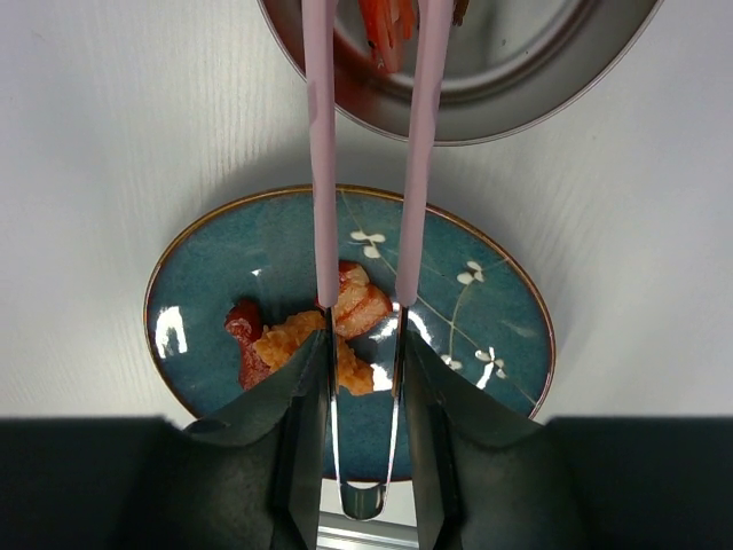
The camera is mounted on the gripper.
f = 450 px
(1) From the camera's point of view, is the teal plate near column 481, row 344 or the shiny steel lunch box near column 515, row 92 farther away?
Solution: The teal plate.
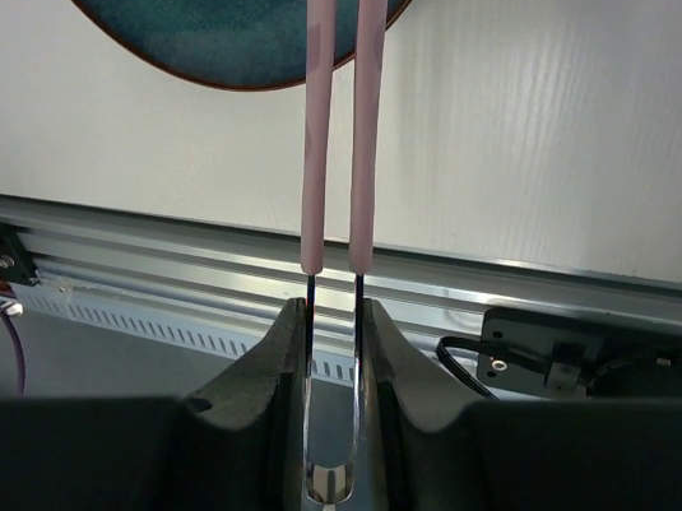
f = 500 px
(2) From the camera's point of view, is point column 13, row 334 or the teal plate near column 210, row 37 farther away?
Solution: Point column 13, row 334.
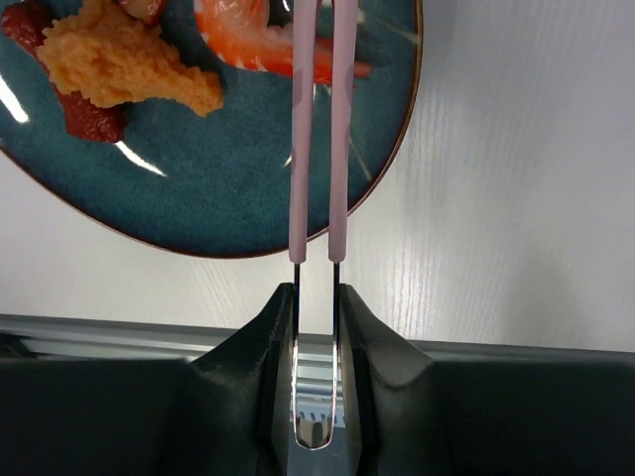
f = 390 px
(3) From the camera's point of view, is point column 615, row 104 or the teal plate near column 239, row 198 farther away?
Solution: The teal plate near column 239, row 198.
